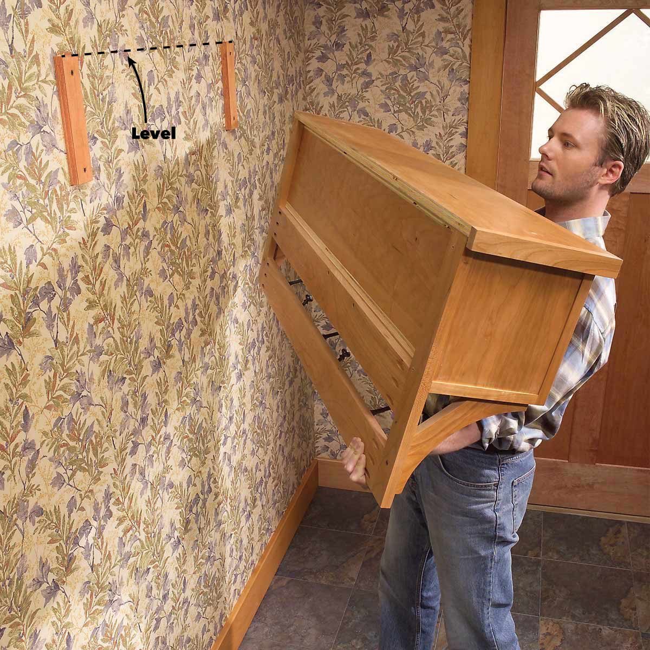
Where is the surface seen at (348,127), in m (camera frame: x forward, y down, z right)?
(1.79, -0.51, 0.06)

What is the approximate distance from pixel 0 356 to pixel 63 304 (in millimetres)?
181

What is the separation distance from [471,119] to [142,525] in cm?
185

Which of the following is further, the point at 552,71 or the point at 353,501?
the point at 353,501

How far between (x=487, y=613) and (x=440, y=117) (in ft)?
5.89

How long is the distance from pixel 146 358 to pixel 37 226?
474 millimetres

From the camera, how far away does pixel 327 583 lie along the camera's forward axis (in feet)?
8.20

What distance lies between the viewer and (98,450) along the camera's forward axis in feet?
4.60

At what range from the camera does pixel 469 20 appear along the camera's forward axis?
2.51 meters

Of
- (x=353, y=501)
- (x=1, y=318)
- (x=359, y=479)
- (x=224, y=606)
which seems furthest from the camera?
(x=353, y=501)

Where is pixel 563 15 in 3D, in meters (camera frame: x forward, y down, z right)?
(2.46, -1.10, 0.85)

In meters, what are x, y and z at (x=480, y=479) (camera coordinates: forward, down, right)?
(1.51, 0.34, 0.34)

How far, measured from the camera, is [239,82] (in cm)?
203

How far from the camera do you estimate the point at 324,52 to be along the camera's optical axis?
8.75 ft

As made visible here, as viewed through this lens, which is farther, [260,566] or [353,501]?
[353,501]

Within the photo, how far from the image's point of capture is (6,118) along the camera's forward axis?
1092mm

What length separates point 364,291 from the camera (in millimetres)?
1333

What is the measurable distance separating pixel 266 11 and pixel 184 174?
33.4 inches

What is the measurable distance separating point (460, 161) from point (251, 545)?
161 centimetres

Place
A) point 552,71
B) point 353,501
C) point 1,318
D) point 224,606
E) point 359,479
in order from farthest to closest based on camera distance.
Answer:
point 353,501 > point 552,71 > point 224,606 > point 359,479 > point 1,318

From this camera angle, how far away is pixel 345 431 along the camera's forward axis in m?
1.44

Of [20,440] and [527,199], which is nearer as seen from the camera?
[20,440]

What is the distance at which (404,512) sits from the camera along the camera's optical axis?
1744 mm
